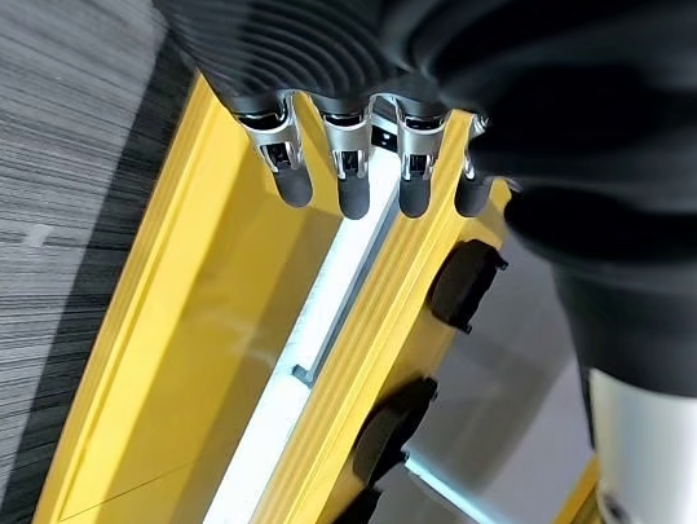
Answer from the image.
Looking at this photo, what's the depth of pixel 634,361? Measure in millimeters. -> 65 mm.
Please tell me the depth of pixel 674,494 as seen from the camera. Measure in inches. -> 2.9 in.
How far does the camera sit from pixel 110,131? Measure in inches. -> 24.1 in.
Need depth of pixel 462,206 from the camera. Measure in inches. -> 7.4 in.
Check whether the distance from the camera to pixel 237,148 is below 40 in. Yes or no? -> Yes.
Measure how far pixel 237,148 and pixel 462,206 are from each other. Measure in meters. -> 0.445 m.
